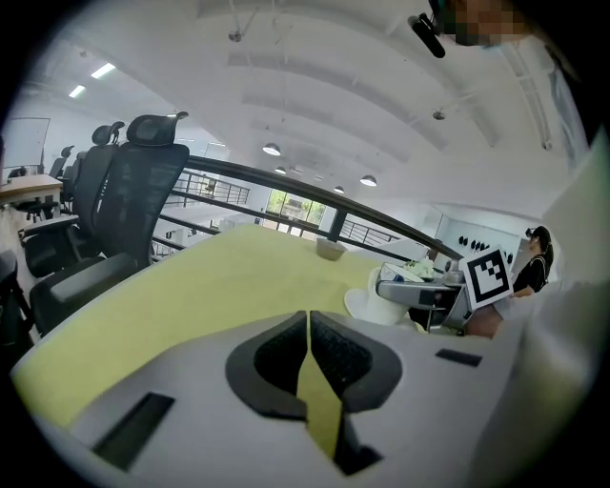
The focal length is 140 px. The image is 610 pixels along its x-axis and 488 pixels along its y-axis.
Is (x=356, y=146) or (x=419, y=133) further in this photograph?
(x=356, y=146)

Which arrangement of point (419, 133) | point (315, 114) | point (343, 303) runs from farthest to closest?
point (315, 114) > point (419, 133) > point (343, 303)

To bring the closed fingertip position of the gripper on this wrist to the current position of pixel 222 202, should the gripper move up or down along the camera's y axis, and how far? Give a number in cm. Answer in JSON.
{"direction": "up", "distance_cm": 28.3}

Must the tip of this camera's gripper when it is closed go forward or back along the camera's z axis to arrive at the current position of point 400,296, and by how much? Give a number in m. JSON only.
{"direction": "forward", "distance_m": 0.046}

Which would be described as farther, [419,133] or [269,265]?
[419,133]

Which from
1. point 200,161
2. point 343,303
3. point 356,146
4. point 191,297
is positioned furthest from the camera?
point 356,146

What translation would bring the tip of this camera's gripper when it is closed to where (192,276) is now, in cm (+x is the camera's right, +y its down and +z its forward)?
(-17.6, -0.2, 6.9)

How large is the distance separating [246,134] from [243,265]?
557.7 cm

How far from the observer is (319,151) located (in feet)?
15.17

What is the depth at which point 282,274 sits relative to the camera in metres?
0.29

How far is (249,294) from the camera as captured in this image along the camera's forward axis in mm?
194

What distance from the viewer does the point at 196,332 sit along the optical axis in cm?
10.8

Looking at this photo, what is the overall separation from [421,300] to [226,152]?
18.180 ft

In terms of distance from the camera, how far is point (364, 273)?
45.4 cm

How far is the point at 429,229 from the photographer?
3.82 meters

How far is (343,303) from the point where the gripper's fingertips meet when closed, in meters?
0.16

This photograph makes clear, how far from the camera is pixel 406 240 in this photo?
8.437 feet

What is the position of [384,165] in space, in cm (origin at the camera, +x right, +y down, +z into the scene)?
(273.7, -267.0, 422.6)

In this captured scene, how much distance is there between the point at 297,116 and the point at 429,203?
14.153 feet

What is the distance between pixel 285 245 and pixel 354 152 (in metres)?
5.07

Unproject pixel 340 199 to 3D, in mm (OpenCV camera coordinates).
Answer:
(196, -237, 759)

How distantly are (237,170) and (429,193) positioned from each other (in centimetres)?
442.5

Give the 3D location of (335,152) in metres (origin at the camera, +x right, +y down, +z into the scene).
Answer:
(1.079, -3.173, 4.470)

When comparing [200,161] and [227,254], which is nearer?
[227,254]

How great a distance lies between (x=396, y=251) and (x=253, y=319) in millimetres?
3040

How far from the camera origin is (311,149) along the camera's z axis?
462.0 cm

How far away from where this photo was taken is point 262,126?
3851 millimetres
